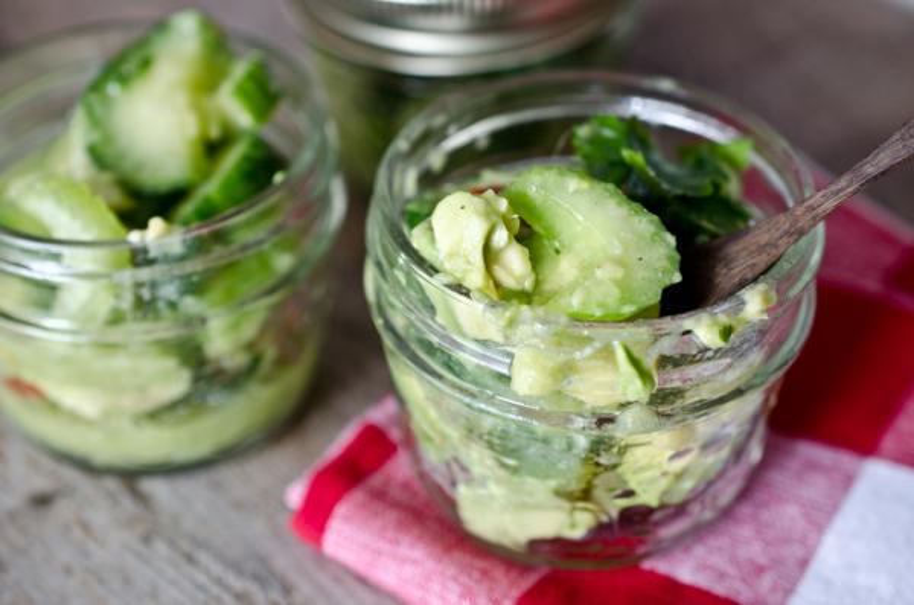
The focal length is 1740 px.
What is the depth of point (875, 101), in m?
0.412
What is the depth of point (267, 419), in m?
0.331
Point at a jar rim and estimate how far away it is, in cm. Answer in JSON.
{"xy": [625, 83], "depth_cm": 32.8}
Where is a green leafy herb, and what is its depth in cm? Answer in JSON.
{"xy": [669, 180], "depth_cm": 29.4}
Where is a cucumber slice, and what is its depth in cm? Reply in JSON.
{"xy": [157, 105], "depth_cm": 32.2}
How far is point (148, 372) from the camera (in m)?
0.312
